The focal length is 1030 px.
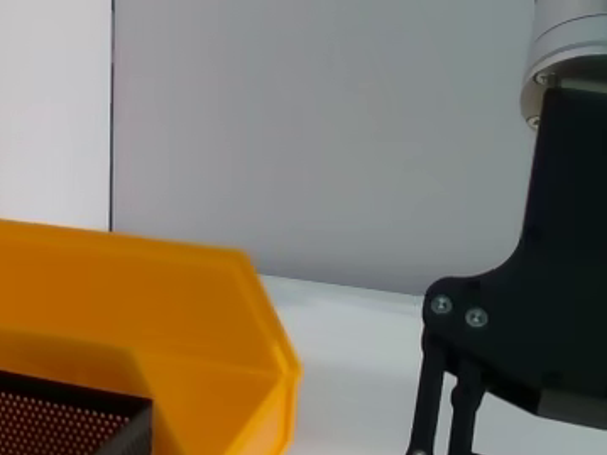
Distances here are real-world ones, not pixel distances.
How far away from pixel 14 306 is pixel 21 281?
0.046 feet

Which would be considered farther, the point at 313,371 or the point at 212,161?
the point at 212,161

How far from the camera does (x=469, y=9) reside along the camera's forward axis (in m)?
0.820

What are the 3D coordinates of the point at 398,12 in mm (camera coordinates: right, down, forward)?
(77, -176, 833)

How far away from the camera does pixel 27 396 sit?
15.67 inches

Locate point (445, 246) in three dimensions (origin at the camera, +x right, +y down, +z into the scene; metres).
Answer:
(0.120, 0.016, 0.869)

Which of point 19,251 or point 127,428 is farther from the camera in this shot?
point 19,251

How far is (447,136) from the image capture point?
0.847 meters

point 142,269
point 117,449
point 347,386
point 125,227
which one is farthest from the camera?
point 125,227

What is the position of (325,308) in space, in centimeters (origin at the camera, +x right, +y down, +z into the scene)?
(1.7, 6.3, 80.0)

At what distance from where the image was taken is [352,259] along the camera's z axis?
890mm

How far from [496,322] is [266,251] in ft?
2.175

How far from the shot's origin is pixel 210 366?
535 millimetres

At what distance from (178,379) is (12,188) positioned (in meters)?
0.293

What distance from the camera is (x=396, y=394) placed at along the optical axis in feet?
2.144

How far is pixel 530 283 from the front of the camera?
0.824 ft

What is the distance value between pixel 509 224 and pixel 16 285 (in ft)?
1.460

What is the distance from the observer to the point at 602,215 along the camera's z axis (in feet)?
0.835

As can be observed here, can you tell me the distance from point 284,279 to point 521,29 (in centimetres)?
28.2

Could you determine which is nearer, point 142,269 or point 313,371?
point 142,269

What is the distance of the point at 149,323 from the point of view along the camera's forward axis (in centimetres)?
53.8

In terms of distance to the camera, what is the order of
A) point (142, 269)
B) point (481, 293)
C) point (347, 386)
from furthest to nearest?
1. point (347, 386)
2. point (142, 269)
3. point (481, 293)

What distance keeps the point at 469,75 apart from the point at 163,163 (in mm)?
278
